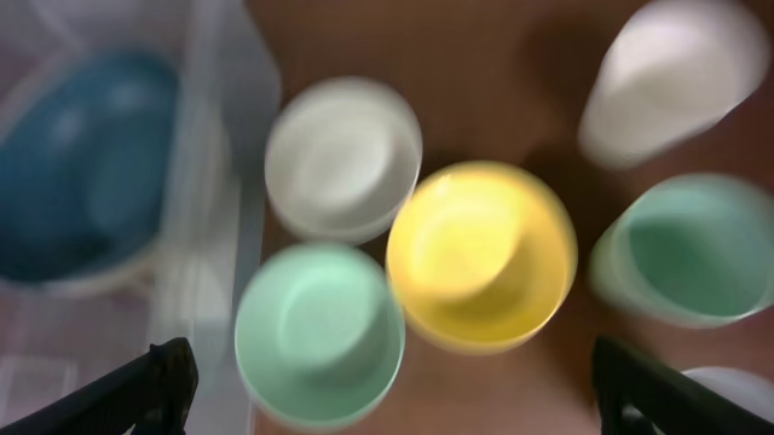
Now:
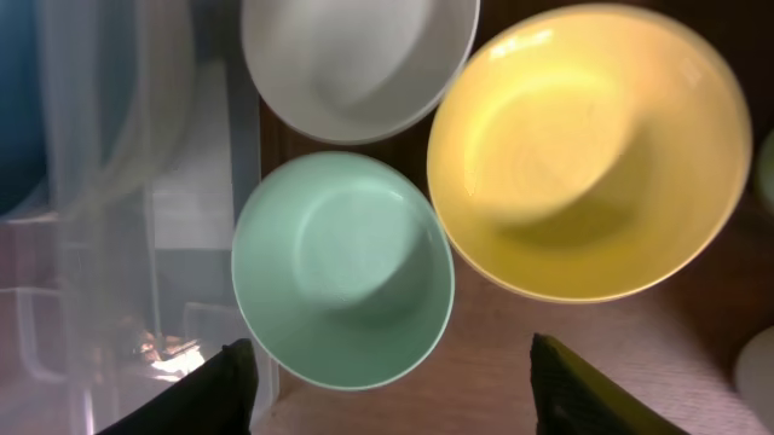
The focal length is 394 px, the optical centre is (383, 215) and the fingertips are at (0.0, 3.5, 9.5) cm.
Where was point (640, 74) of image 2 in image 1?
[518, 207]
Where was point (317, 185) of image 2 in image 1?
[302, 271]
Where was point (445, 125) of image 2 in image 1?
[399, 233]
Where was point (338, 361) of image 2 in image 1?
[311, 408]
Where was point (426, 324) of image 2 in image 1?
[380, 378]
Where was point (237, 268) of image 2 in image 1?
[240, 332]
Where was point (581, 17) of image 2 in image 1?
[479, 170]
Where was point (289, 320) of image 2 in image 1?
[272, 377]
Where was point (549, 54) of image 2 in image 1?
[464, 192]
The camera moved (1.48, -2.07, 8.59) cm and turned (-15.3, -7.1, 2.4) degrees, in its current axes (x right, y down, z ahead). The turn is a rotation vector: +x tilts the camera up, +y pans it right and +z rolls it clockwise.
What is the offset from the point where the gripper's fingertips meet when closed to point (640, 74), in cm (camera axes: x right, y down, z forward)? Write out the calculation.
Match in image 1: (518, 207)
Lens distortion: small
Corrected for the turn = (518, 207) rotated by (15.3, 7.1, -2.4) degrees = (580, 88)
Parallax in x = 580 − 640 = -60 px
Pixels from centre = 580 − 383 = 197 px
Depth = (focal length × move right − pixels from centre × move ahead) ÷ parallax = (394 × 1.48 − 197 × 8.59) ÷ (-60) = (583.12 − 1692.23) ÷ (-60) = -1109.11 ÷ (-60) = 18.5 cm
Right of the camera ≈ 12.2 cm
Down from the camera ≈ -6.8 cm
Offset = (right, down, depth) − fingertips = (12.2, -6.8, 18.5) − (0.0, 3.5, 9.5) = (12.2, -10.3, 9.0) cm
Is that point where the fingertips would close? no
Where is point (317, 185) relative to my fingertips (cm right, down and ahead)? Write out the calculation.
Match in image 1: (302, 271)
Lens distortion: small
Corrected for the turn = (302, 271) rotated by (15.3, 7.1, -2.4) degrees = (352, 167)
Parallax in x = 352 − 317 = 35 px
Pixels from centre = 352 − 383 = -31 px
Depth = (focal length × move right − pixels from centre × move ahead) ÷ parallax = (394 × 1.48 − (-31) × 8.59) ÷ 35 = (583.12 − (-266.29)) ÷ 35 = 849.41 ÷ 35 = 24.3 cm
Right of the camera = (x − centre x) × depth ÷ focal length = (317 − 383) × 24.3 ÷ 394 = -4.1 cm
Down from the camera = (y − centre y) × depth ÷ focal length = (185 − 215) × 24.3 ÷ 394 = -1.9 cm
Offset = (right, down, depth) − fingertips = (-4.1, -1.9, 24.3) − (0.0, 3.5, 9.5) = (-4.1, -5.4, 14.8) cm
Is that point where the fingertips would close? no
